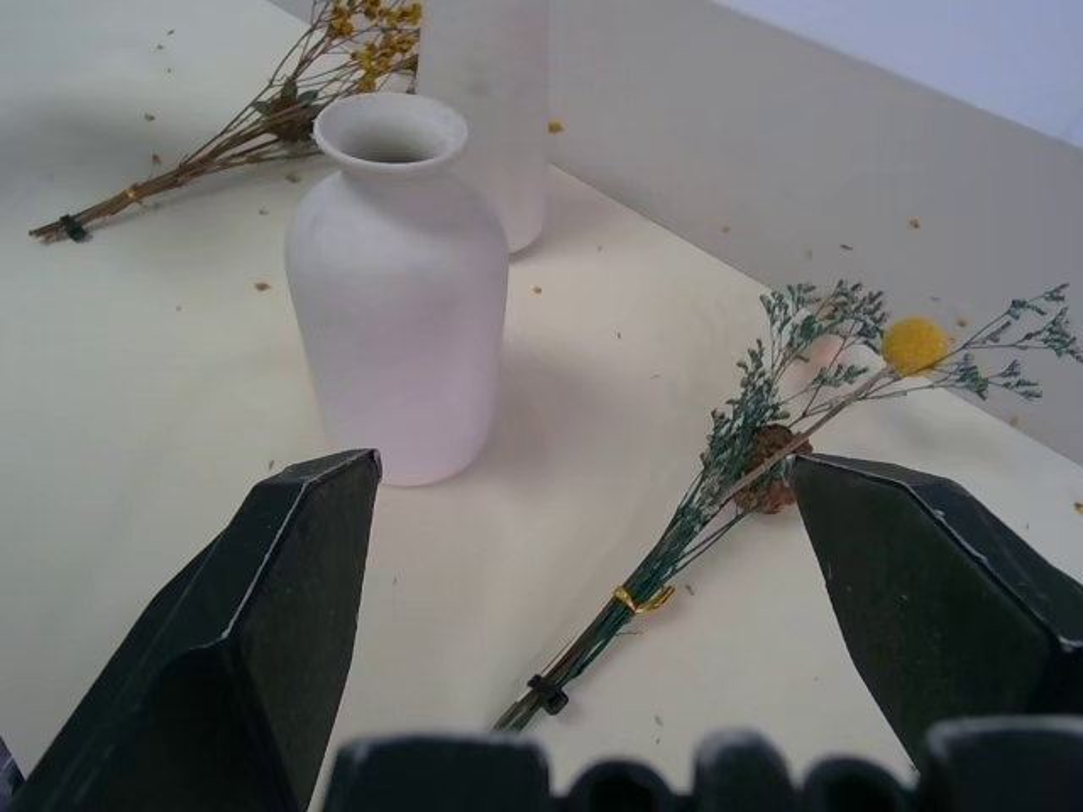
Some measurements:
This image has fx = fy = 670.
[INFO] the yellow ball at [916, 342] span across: 2.7 centimeters.
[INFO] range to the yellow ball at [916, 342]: 30.1 centimeters.
